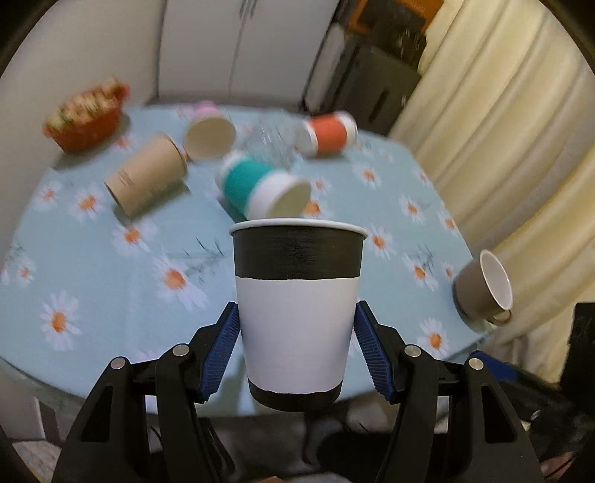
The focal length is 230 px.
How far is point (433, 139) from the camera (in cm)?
88.1
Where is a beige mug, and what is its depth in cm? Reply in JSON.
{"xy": [482, 287], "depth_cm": 23.4}
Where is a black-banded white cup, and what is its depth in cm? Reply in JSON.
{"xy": [296, 269], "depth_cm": 9.0}
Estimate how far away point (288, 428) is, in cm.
45.9
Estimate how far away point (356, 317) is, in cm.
11.1
